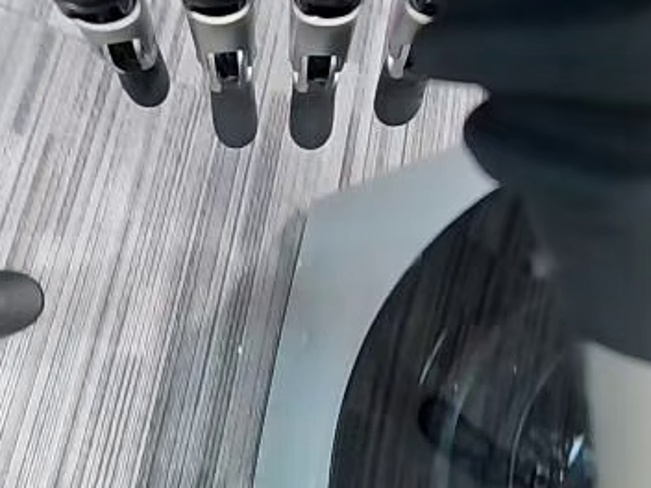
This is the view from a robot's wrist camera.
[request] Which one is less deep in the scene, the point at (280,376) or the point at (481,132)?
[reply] the point at (481,132)
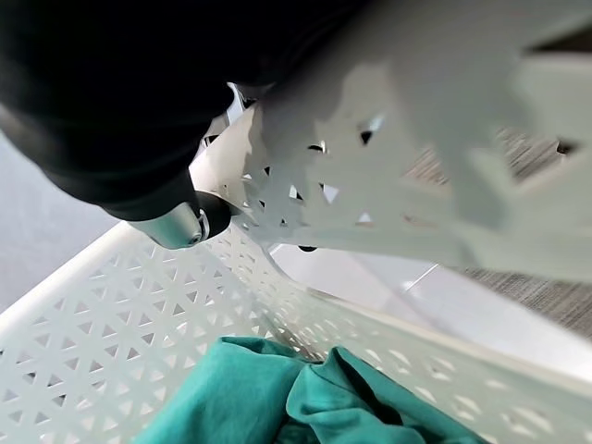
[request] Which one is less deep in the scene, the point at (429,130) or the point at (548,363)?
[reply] the point at (429,130)
